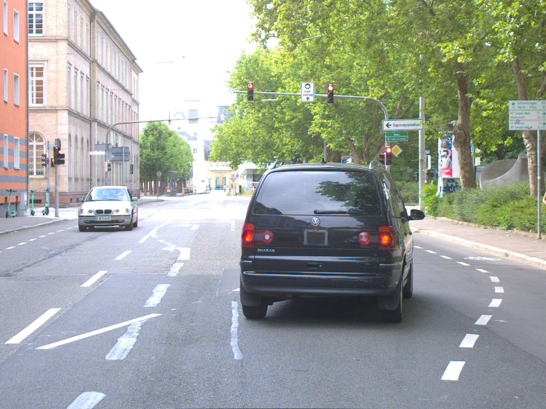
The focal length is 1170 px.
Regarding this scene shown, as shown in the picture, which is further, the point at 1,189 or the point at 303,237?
the point at 1,189

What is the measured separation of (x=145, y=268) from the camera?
20104 millimetres

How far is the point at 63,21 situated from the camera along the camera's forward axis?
70168mm

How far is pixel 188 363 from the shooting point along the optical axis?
9919 millimetres

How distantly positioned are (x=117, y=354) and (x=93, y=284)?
7.05 meters

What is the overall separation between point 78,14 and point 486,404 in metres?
64.8

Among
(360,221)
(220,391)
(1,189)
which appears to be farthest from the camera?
(1,189)

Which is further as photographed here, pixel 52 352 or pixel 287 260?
pixel 287 260

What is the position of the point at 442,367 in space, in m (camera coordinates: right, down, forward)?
(1.42, 1.36, 9.80)

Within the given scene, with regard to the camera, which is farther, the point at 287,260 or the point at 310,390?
the point at 287,260

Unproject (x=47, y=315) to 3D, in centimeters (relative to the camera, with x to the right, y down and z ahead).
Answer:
(-257, 126, 1333)

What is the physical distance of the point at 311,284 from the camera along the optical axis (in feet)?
38.8

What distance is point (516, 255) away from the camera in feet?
83.9

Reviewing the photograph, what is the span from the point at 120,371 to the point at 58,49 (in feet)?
205

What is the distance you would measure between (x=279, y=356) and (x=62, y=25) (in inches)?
2450

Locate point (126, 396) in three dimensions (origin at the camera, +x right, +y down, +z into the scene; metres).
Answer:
(-1.05, 1.37, 8.38)

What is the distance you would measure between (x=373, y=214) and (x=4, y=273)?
395 inches

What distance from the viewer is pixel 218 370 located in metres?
9.49

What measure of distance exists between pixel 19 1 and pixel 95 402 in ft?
141

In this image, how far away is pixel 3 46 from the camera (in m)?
45.6

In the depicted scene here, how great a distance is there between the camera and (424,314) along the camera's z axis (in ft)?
45.4

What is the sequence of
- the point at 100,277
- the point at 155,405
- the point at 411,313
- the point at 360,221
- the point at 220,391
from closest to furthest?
the point at 155,405 → the point at 220,391 → the point at 360,221 → the point at 411,313 → the point at 100,277

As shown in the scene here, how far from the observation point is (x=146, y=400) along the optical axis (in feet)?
27.0
